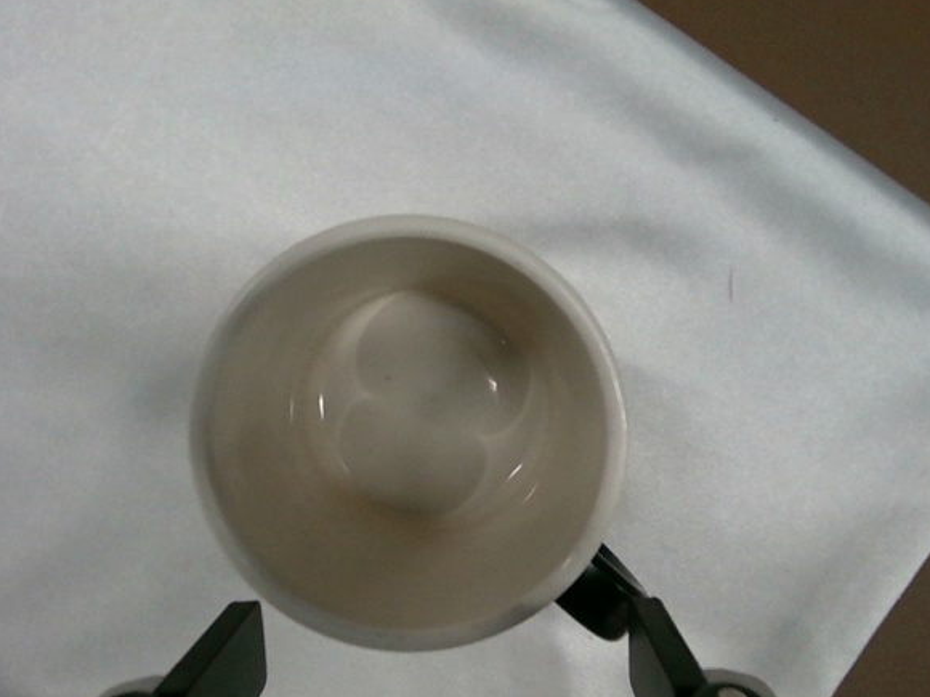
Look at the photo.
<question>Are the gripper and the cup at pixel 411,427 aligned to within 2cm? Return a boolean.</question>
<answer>false</answer>
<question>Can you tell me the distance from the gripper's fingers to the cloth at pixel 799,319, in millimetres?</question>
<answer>157mm</answer>
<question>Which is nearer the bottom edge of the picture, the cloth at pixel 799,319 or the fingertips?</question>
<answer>the fingertips</answer>
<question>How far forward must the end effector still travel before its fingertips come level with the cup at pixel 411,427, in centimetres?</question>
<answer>5.4cm</answer>
